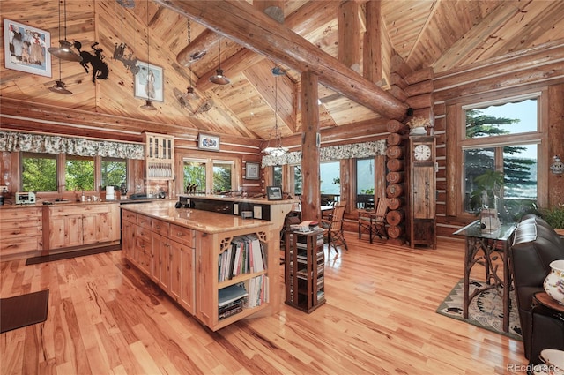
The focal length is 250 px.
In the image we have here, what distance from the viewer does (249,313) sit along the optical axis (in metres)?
2.31

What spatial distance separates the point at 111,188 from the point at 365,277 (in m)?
5.50

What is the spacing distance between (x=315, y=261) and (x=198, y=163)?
5.78 meters

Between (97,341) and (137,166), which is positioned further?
(137,166)

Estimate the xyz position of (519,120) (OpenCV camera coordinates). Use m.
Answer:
(4.49, -1.27, 4.64)

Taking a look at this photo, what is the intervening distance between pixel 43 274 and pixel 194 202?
7.85 ft

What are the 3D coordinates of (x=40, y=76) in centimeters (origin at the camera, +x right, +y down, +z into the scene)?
(-465, -214, 473)

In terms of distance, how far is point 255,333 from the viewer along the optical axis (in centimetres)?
219

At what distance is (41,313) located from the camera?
251cm

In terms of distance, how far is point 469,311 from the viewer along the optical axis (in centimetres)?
251

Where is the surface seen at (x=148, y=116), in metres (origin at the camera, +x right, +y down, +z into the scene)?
(-3.40, -1.80, 6.26)

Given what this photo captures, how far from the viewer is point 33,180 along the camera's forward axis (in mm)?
4957

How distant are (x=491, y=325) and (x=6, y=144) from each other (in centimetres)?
764

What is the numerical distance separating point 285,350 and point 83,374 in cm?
144

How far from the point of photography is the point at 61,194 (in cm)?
520

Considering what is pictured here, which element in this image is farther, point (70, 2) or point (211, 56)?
point (211, 56)

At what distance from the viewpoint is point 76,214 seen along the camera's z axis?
4.79 m

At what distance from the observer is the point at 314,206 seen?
3184mm

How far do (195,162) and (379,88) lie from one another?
5320mm

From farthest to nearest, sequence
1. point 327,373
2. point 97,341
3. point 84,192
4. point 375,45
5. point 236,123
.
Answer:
1. point 236,123
2. point 84,192
3. point 375,45
4. point 97,341
5. point 327,373

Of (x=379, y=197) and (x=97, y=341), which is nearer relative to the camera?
(x=97, y=341)

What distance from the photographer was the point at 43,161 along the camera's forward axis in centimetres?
508

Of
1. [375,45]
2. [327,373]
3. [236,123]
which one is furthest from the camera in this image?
[236,123]
